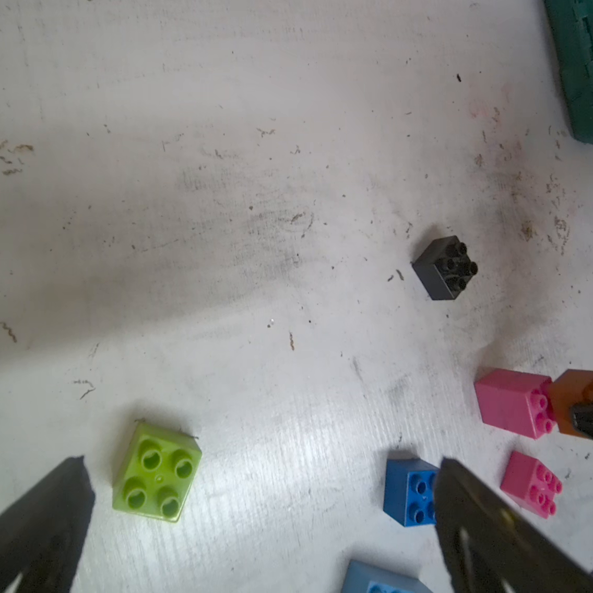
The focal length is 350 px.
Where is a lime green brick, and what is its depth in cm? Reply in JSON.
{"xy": [157, 471], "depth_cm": 16.2}
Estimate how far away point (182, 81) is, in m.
0.20
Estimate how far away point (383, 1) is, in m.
0.26
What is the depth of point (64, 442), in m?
0.17
